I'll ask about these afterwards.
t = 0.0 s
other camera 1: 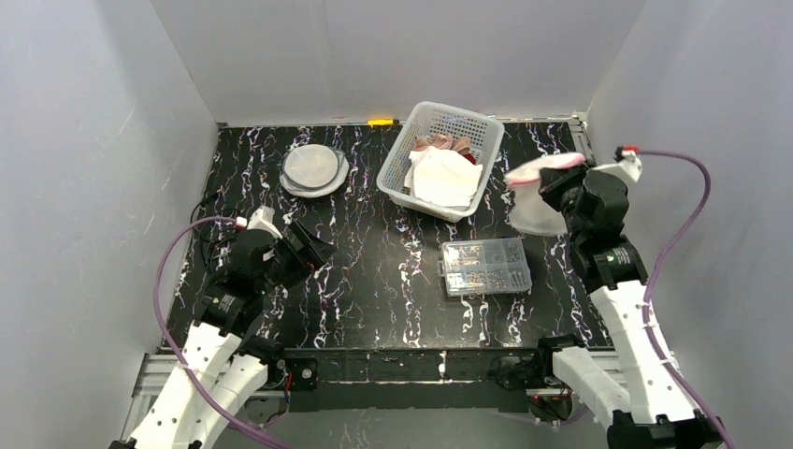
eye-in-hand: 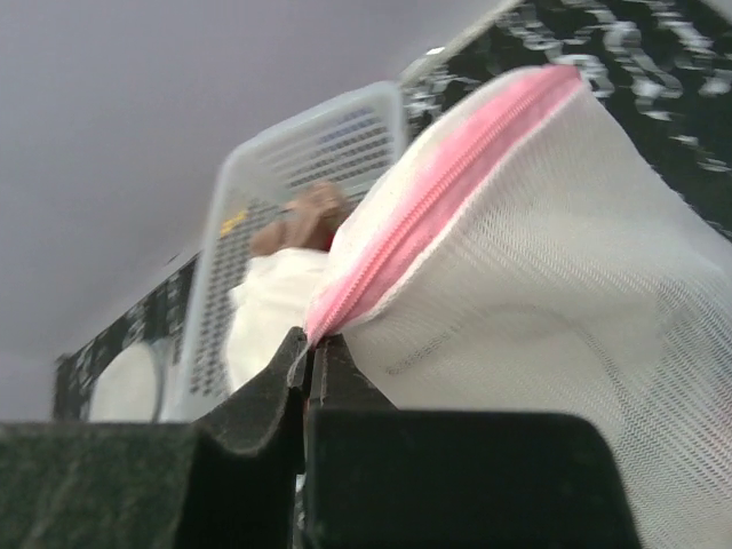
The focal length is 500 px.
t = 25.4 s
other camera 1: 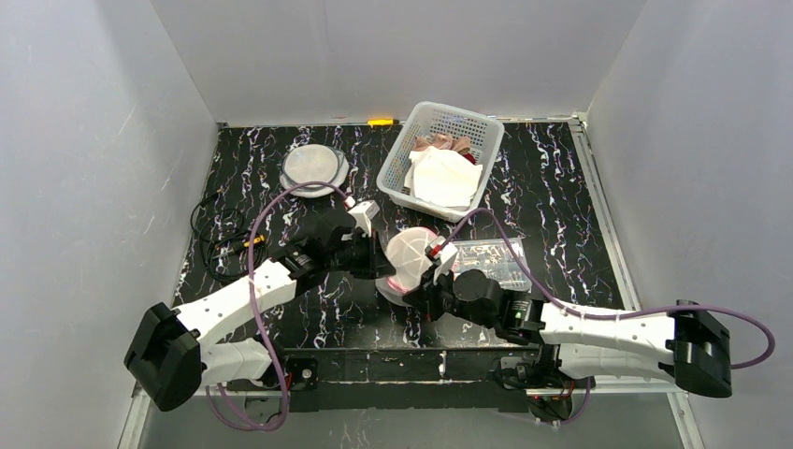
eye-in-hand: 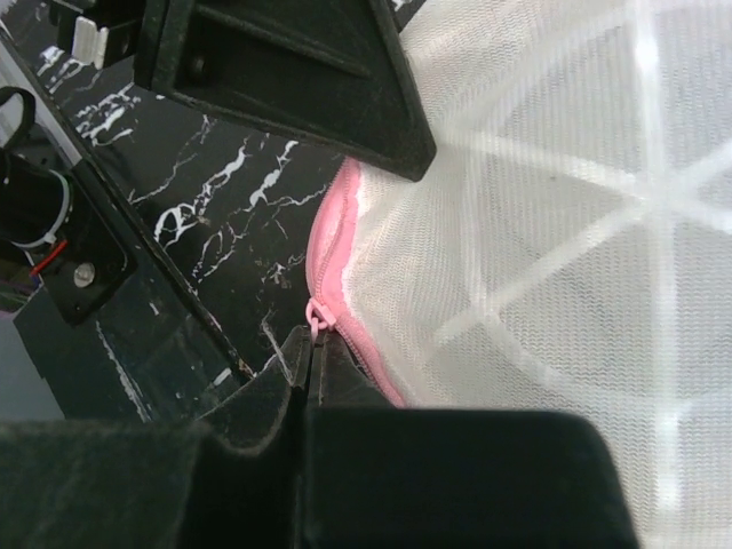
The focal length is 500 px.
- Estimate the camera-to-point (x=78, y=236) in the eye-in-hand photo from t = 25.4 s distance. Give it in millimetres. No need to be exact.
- about 370 millimeters
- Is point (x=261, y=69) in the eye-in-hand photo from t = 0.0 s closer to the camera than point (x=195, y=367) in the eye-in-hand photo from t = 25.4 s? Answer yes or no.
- no
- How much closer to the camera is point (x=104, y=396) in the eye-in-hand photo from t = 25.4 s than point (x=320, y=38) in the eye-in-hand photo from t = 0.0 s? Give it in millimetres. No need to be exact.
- 231 millimeters
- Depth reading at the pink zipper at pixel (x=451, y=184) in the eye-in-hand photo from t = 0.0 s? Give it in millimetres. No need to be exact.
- about 116 millimeters
